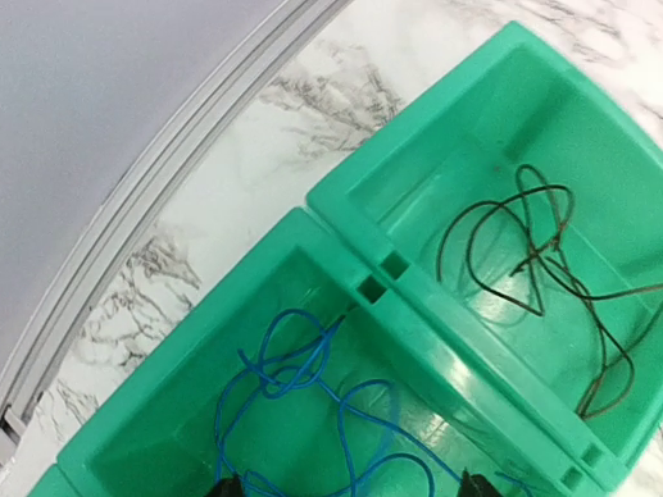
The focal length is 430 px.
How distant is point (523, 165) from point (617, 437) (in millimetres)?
139

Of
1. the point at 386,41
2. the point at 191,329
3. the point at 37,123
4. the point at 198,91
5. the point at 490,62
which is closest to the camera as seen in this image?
the point at 191,329

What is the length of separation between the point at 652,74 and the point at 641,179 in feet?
0.560

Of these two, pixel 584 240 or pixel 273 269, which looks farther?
pixel 584 240

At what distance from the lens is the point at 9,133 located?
0.567 ft

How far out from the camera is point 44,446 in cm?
18.9

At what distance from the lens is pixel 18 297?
23.0 cm

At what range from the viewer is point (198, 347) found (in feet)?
0.409

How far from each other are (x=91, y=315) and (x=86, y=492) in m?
0.116

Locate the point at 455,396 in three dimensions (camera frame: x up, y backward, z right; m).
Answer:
(-0.044, -0.120, 0.037)

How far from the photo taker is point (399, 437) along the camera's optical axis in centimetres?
18.4

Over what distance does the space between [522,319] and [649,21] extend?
285 millimetres

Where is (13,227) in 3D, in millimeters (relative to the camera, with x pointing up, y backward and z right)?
(15, -205, -184)

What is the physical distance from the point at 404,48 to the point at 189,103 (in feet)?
0.472

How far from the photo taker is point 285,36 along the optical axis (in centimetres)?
26.1

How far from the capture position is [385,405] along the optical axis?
0.188 meters

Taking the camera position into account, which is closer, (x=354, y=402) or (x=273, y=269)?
(x=273, y=269)

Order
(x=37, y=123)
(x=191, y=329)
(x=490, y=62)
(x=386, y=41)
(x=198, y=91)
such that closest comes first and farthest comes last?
(x=191, y=329) < (x=490, y=62) < (x=37, y=123) < (x=386, y=41) < (x=198, y=91)

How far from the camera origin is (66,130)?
0.678 feet

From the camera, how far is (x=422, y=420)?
7.31 inches

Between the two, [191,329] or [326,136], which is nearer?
[191,329]

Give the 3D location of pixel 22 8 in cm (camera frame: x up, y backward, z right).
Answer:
(10.9, -13.9, -13.8)

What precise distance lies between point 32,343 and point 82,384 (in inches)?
2.83
